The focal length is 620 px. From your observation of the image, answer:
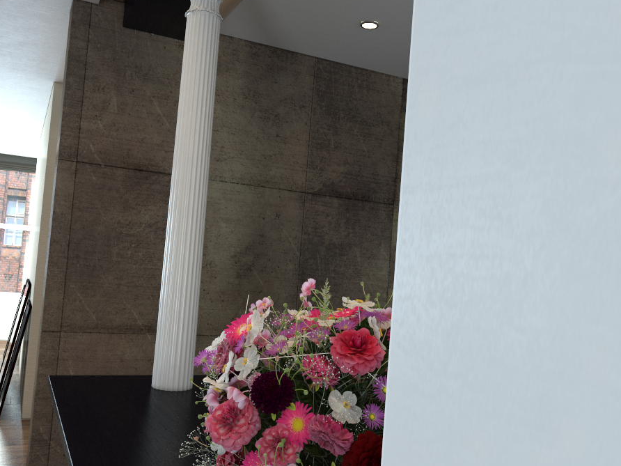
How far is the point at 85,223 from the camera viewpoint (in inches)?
145

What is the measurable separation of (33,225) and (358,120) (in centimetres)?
481

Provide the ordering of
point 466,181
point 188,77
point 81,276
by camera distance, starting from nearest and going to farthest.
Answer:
point 466,181, point 188,77, point 81,276

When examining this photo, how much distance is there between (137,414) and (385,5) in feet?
8.26

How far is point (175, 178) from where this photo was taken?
2.71m

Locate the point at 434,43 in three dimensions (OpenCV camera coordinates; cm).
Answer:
(7, -10, 34)

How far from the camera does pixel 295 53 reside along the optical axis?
4303 millimetres

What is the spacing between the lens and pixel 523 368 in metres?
0.26

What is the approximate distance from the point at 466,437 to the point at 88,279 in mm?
3679

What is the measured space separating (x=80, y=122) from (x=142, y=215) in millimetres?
659

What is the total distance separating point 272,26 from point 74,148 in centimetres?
142

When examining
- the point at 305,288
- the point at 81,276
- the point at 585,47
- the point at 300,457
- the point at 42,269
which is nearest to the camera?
the point at 585,47

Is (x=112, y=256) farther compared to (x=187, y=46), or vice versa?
(x=112, y=256)

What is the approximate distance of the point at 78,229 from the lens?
3663mm

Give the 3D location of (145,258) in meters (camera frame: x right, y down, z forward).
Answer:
(-1.03, 0.16, 3.83)

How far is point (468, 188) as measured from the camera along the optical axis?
30 cm

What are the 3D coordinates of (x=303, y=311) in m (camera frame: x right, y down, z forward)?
(-0.01, 0.16, 1.22)

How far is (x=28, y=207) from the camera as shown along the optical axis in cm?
1030

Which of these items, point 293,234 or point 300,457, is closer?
point 300,457

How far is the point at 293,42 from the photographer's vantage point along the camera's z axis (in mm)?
4133

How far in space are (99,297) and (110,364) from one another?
1.35ft

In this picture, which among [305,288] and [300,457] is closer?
[305,288]

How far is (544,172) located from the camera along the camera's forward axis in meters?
0.26
